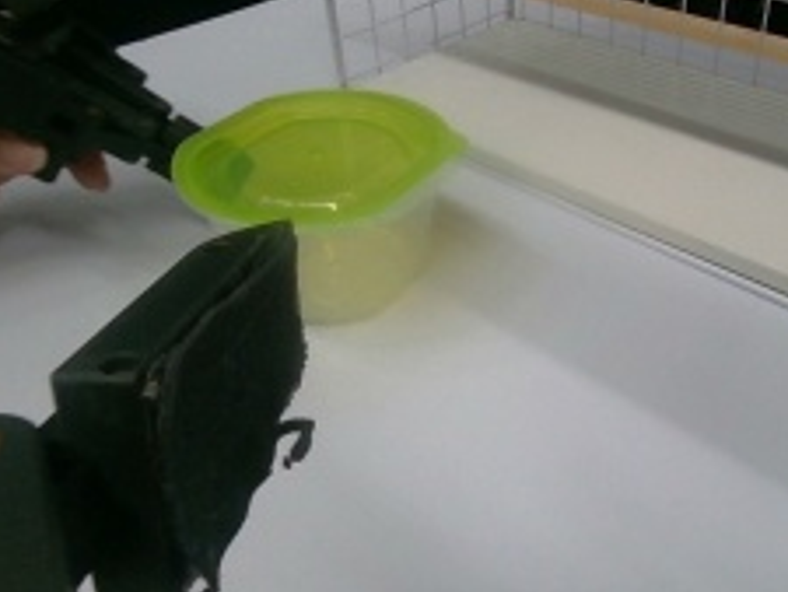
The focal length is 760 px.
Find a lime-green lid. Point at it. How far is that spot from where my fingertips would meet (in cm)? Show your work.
Where the fingertips would meet: pixel (569, 292), depth ≈ 11.2 cm
Lime-green lid: pixel (313, 159), depth ≈ 35.0 cm
Forward = object depth − fingertip depth = 35.0 − 11.2 = 23.8 cm
Right of the fingertips ≈ -9.9 cm
Down from the fingertips ≈ -4.4 cm
Distance = √(forward² + right² + down²) = √(23.8² + (-9.9)² + (-4.4)²) = 26.1 cm
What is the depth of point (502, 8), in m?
0.60
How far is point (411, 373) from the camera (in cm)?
28.7
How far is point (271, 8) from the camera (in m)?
0.61
